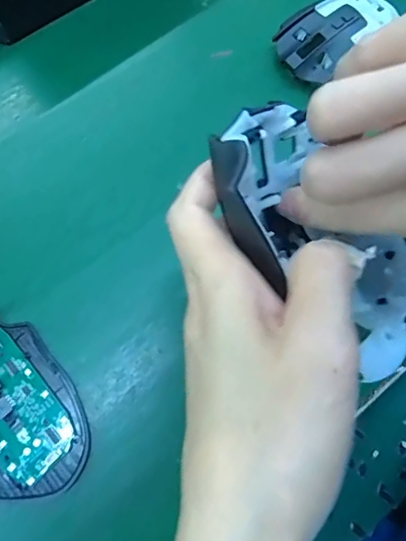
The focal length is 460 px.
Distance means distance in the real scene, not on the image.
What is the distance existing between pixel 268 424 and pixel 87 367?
19.3 centimetres

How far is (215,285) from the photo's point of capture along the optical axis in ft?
0.51

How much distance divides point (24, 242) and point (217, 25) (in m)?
0.24

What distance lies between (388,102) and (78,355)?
0.24m

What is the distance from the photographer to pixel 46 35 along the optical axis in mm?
364

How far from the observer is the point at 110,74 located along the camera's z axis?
0.35 meters

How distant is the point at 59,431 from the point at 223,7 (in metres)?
0.35

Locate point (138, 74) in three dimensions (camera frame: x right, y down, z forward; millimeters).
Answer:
(-52, -156, 350)

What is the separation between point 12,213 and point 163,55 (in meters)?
0.17

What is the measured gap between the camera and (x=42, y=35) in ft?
1.19

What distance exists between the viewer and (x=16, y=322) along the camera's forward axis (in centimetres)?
30.5

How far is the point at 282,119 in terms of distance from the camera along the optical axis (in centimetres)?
19.1

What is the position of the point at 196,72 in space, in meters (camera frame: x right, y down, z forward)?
(-0.006, -0.159, 0.354)

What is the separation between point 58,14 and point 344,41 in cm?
23.7

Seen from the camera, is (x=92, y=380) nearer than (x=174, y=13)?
Yes

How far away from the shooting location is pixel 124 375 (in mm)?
303

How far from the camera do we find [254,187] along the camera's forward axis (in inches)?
7.99

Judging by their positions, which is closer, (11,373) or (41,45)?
(11,373)

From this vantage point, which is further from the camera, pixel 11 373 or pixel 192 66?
pixel 192 66

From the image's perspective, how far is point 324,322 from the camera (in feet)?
0.45

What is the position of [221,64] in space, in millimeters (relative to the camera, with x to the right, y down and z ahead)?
(14, -169, 362)
